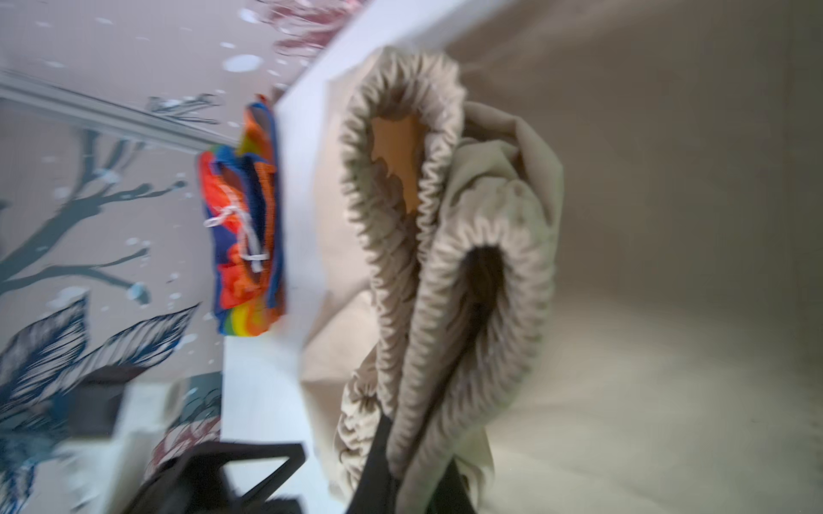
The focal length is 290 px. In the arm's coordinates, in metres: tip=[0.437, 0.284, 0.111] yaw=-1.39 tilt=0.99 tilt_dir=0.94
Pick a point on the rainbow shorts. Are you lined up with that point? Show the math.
Rainbow shorts: pixel (242, 223)
Spot straight below the gripper: (523, 375)
Offset right in the picture ≈ -0.356 m
Offset up in the picture ≈ 0.141 m
Picture right, in the arm's axes = (cos(yaw), sin(yaw)) = (cos(-1.39), sin(-1.39)) = (0.180, -0.984)
Picture up, in the arm's axes = (-sin(yaw), cos(yaw)) = (0.984, 0.180)
Move = offset right · picture right + offset up · picture up = -0.356 · (0.180, -0.984) + 0.141 · (0.984, 0.180) = (0.075, 0.376) m
New position = tip + move = (0.437, 0.284) + (0.075, 0.376) = (0.512, 0.660) m
Length of the move = √(0.075² + 0.376²) = 0.383 m
Lined up (within 0.02 m)? 0.383 ≥ 0.02, so no
